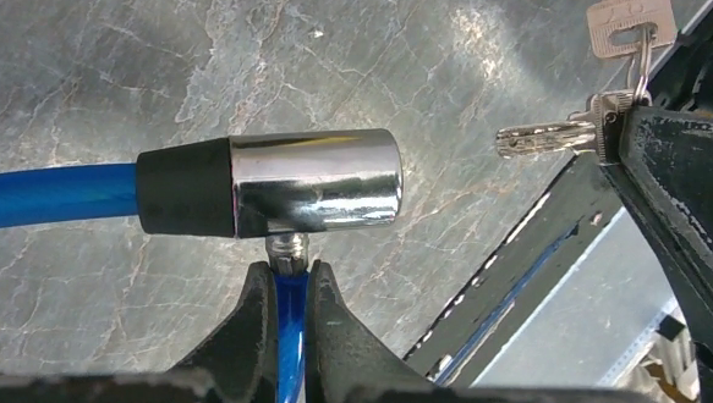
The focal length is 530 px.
Which is farther away in this picture, the surface at (301, 50) or the silver key at pixel (544, 137)? Format: JSON
Answer: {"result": "surface at (301, 50)"}
Which is farther away in this picture, the surface at (212, 369) or the surface at (71, 335)? Format: JSON
Answer: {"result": "surface at (71, 335)"}
Which is farther away in this picture, the surface at (312, 257) or the surface at (335, 110)? Format: JSON
Answer: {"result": "surface at (312, 257)"}
What depth would a depth sensor at the camera report for the surface at (70, 153)? (in m) Format: JSON
Answer: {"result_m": 0.159}
The surface at (696, 293) — depth? (in m) Format: JSON
Answer: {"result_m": 0.150}
